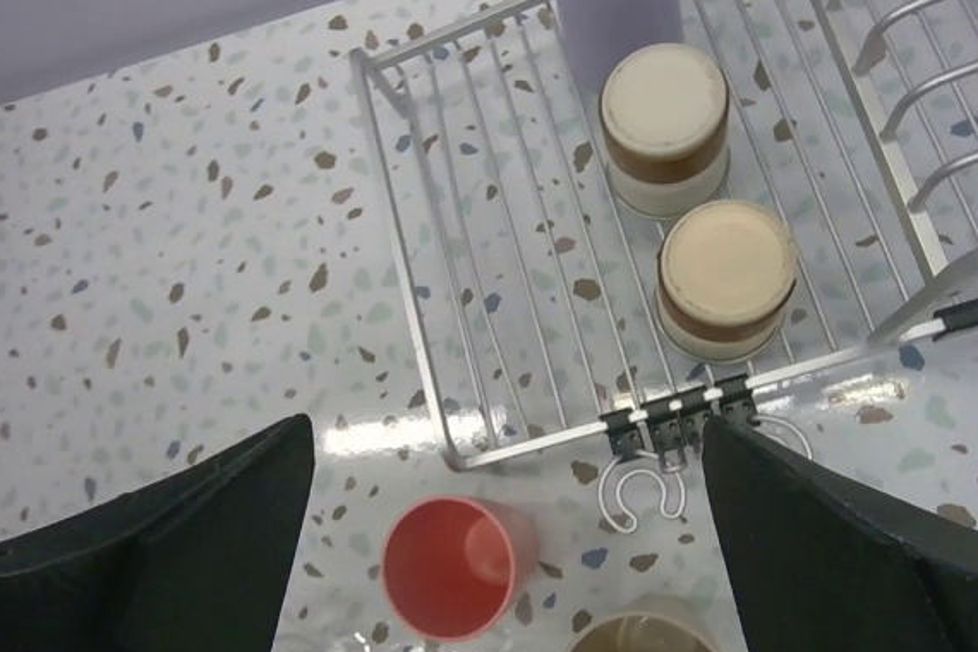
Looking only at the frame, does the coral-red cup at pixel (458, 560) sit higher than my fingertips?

No

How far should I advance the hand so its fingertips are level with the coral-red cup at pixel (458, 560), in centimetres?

Approx. 10.1 centimetres

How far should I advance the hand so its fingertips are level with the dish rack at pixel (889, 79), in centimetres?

Approx. 34.6 centimetres

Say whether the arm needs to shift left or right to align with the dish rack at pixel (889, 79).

Right

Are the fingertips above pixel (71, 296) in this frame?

No

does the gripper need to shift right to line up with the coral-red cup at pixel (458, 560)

No

